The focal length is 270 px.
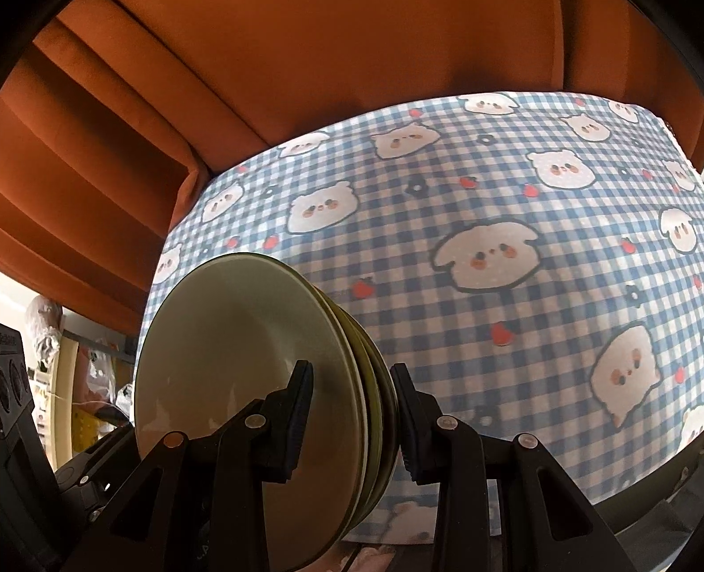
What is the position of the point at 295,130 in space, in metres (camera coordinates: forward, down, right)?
(0.450, -0.295, -0.105)

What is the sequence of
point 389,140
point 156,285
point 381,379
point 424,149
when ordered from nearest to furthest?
point 381,379, point 424,149, point 389,140, point 156,285

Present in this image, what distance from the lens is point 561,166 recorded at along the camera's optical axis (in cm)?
26.1

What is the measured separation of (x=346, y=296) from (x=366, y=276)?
30mm

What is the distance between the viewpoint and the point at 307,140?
445mm

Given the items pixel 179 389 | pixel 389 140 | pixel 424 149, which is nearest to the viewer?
pixel 179 389

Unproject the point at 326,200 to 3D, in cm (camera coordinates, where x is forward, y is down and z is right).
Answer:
(35.4, -11.5, -3.5)

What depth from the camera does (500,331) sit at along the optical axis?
215 mm

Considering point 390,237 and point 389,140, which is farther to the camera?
point 389,140

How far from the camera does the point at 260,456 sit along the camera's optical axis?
0.203 ft

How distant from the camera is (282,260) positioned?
13.13 inches

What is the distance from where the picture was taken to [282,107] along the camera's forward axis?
0.40m

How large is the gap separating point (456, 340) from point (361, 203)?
7.87 inches

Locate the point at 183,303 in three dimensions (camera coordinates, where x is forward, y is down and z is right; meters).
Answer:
(0.118, 0.007, -0.084)

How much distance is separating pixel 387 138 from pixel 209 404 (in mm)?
404

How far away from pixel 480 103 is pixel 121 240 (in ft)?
2.86

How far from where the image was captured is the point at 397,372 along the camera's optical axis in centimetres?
10.3

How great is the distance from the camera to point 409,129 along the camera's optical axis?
371 millimetres

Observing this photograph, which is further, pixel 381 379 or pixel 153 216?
pixel 153 216

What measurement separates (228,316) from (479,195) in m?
0.29

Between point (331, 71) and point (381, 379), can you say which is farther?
point (331, 71)

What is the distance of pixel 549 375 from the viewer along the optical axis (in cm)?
18.2

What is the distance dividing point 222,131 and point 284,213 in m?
0.23
